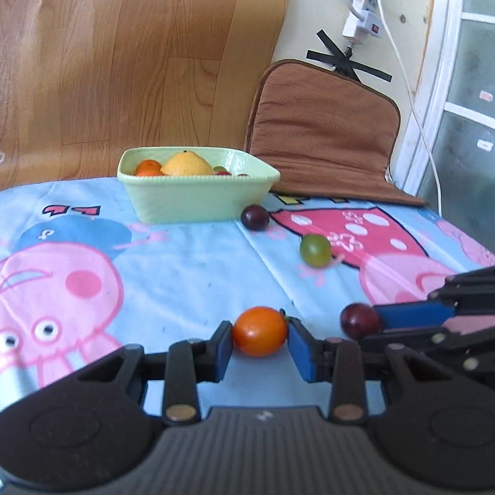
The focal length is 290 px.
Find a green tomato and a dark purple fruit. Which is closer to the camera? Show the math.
Green tomato: at (315, 248), depth ~ 23.8 cm
Dark purple fruit: at (254, 217), depth ~ 27.6 cm
Depths: 23.8 < 27.6
Closer to the camera: green tomato
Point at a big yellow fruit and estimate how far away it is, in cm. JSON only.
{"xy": [184, 164], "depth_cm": 26.9}
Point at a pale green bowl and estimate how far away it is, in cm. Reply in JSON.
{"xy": [199, 198], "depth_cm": 25.8}
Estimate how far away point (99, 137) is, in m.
0.376
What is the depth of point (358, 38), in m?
0.395
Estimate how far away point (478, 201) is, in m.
0.491
